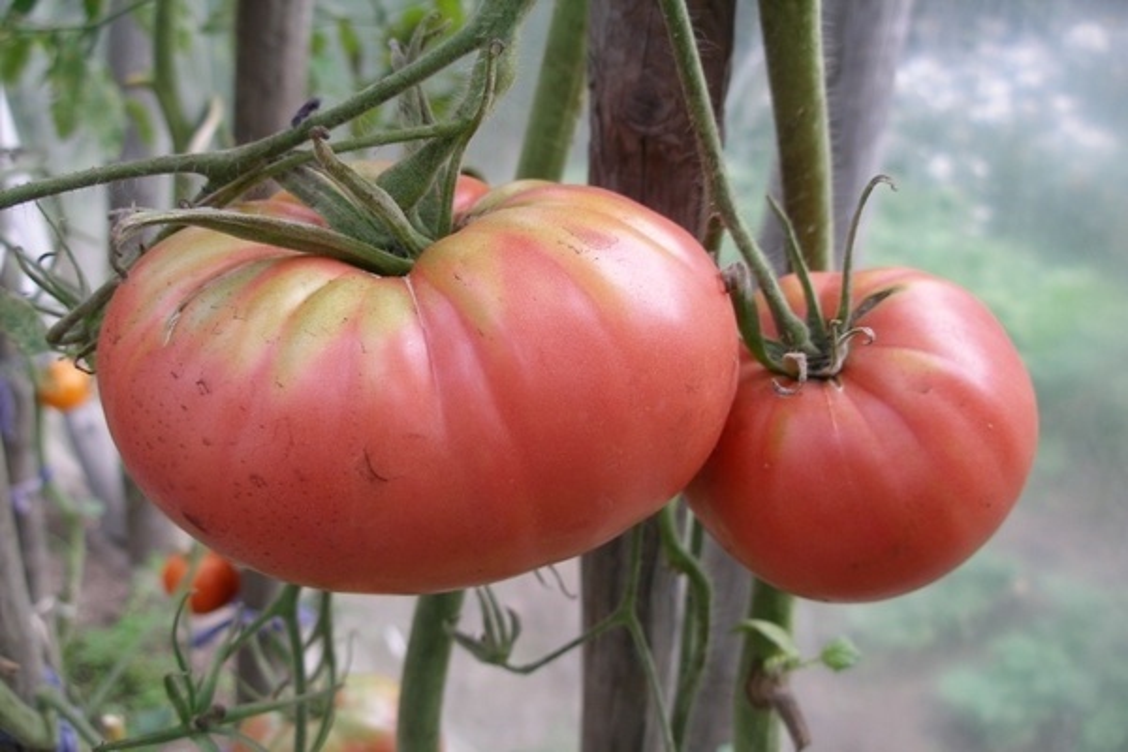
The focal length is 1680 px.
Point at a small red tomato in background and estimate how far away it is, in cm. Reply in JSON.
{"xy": [877, 446], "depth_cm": 35.2}
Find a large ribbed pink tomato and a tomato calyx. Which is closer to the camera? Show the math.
Large ribbed pink tomato: pixel (420, 391), depth ≈ 30.4 cm
Tomato calyx: pixel (813, 329), depth ≈ 37.2 cm
Comparison: 30.4 < 37.2
Closer: large ribbed pink tomato
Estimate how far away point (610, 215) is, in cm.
33.1
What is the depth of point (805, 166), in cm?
41.9
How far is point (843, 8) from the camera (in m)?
0.500
